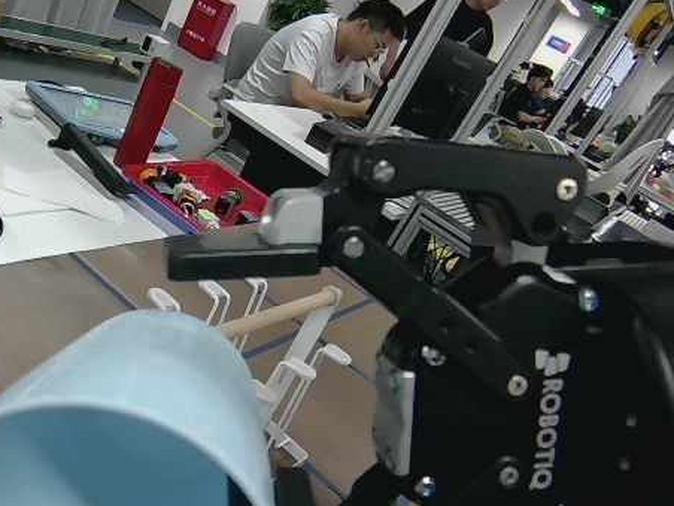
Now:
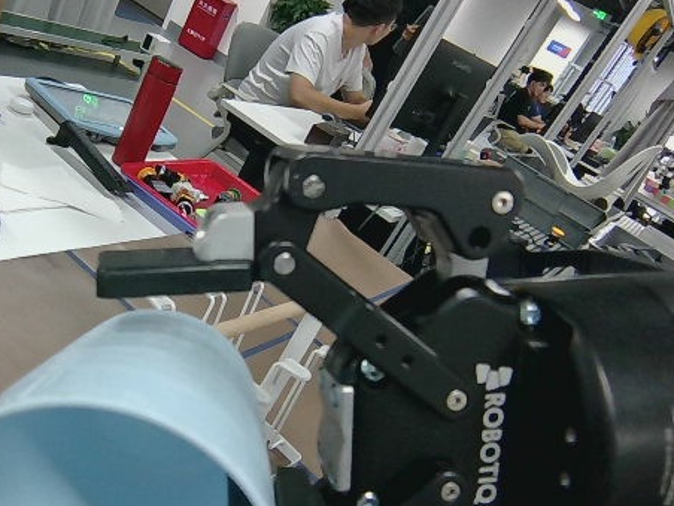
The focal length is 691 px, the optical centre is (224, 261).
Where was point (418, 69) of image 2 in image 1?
[418, 66]
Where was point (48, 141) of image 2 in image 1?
[49, 144]
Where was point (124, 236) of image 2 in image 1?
[127, 238]
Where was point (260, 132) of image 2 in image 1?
[261, 131]
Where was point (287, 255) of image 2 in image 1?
moved
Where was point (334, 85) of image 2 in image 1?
[333, 84]
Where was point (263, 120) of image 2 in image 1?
[263, 119]
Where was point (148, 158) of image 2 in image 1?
[149, 160]
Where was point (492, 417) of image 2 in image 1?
moved
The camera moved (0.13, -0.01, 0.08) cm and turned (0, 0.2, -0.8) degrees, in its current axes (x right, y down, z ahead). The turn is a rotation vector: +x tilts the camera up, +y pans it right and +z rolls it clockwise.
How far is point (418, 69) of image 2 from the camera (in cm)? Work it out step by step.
In image 1: (418, 66)
Lens distortion: small
Without the rotation = (418, 66) rotated by (0, -0.2, 0.8) degrees = (418, 69)
Parallax in x = 418 - 418 = 0 px, too small to triangulate
Depth by eye ≈ 125.3 cm
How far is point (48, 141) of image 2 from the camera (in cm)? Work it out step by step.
In image 1: (49, 144)
Lens distortion: small
Without the rotation = (49, 144) rotated by (0, -0.2, 0.8) degrees = (48, 141)
Parallax in x = 48 - 48 = 0 px, too small to triangulate
Depth by eye ≈ 131.1 cm
